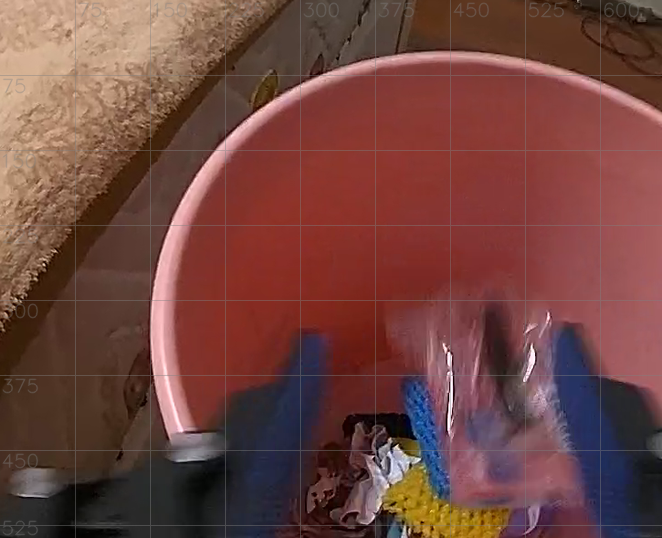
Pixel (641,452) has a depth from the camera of 7.3 centimetres.
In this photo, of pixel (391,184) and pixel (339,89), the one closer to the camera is pixel (339,89).
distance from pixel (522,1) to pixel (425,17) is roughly 29.9 centimetres
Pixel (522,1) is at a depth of 127.6 centimetres.
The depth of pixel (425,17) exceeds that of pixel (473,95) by 98.9 centimetres.
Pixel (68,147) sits 21.6 centimetres from the camera.
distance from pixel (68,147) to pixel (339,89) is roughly 11.7 centimetres
